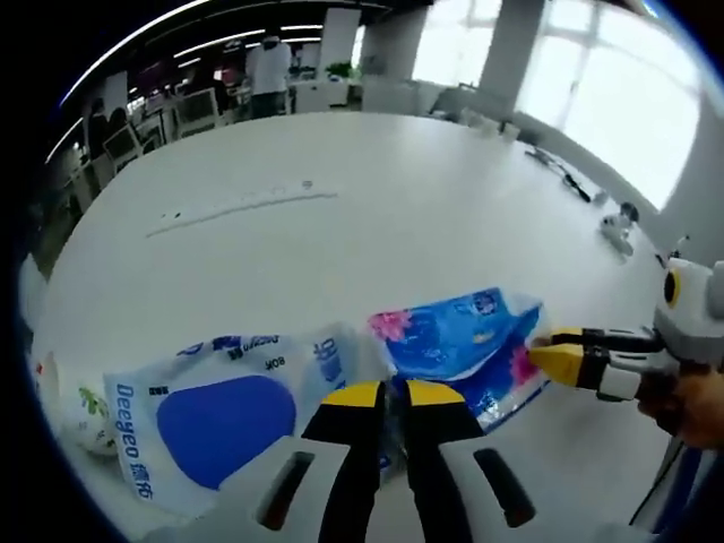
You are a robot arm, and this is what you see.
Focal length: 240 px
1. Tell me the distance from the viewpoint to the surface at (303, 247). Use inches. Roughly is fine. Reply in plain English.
I'd say 9 inches.
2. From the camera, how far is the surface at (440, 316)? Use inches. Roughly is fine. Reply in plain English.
The camera is 7 inches from the surface at (440, 316).
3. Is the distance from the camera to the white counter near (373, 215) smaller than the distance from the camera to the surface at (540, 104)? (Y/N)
Y
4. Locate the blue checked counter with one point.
I can't tell, because I don't see any blue checked counter.
